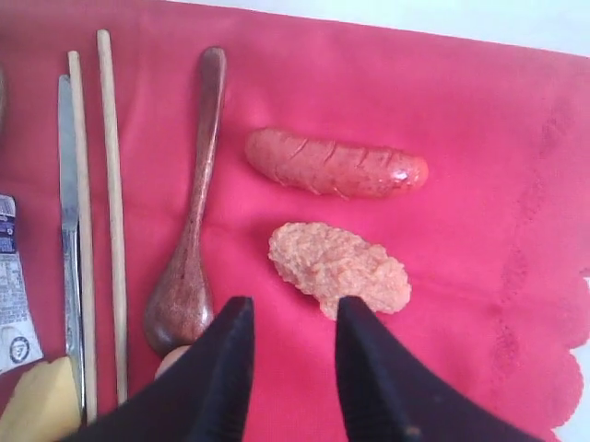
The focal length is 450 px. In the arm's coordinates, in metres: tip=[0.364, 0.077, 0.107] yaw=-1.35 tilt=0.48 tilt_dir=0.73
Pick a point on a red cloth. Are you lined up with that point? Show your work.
Red cloth: pixel (490, 239)
Where the gripper would land: (342, 287)
Gap right in the image ~ 0.069 m
Gap up in the image ~ 0.024 m
Image right, in the arm's axes = (cos(yaw), sin(yaw)) = (cos(-1.35), sin(-1.35)) = (0.219, -0.976)
Image up, in the arm's axes = (-sin(yaw), cos(yaw)) = (0.976, 0.219)
Move = gap right * image right + gap up * image up = 0.069 * (0.219, -0.976) + 0.024 * (0.976, 0.219) = (0.039, -0.062) m
New position = tip + move = (0.364, 0.077) + (0.039, -0.062) = (0.403, 0.015) m
Length of the move = sqrt(0.039**2 + (-0.062)**2) = 0.073 m
Lined up (within 0.02 m)? 0.073 >= 0.02, so no
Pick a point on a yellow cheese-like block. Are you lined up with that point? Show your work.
Yellow cheese-like block: pixel (41, 413)
Where the gripper would land: (342, 287)
Gap right in the image ~ -0.154 m
Gap up in the image ~ -0.072 m
Image right, in the arm's axes = (cos(yaw), sin(yaw)) = (cos(-1.35), sin(-1.35)) = (0.219, -0.976)
Image up, in the arm's axes = (-sin(yaw), cos(yaw)) = (0.976, 0.219)
Move = gap right * image right + gap up * image up = -0.154 * (0.219, -0.976) + (-0.072) * (0.976, 0.219) = (-0.104, 0.135) m
New position = tip + move = (0.364, 0.077) + (-0.104, 0.135) = (0.260, 0.212) m
Length of the move = sqrt((-0.104)**2 + 0.135**2) = 0.170 m
Lined up (within 0.02 m)? 0.170 >= 0.02, so no
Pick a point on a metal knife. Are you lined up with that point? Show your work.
Metal knife: pixel (68, 166)
Where the gripper would land: (342, 287)
Gap right in the image ~ -0.174 m
Gap up in the image ~ 0.063 m
Image right, in the arm's axes = (cos(yaw), sin(yaw)) = (cos(-1.35), sin(-1.35)) = (0.219, -0.976)
Image up, in the arm's axes = (-sin(yaw), cos(yaw)) = (0.976, 0.219)
Move = gap right * image right + gap up * image up = -0.174 * (0.219, -0.976) + 0.063 * (0.976, 0.219) = (0.023, 0.184) m
New position = tip + move = (0.364, 0.077) + (0.023, 0.184) = (0.387, 0.261) m
Length of the move = sqrt(0.023**2 + 0.184**2) = 0.185 m
Lined up (within 0.02 m)? 0.185 >= 0.02, so no
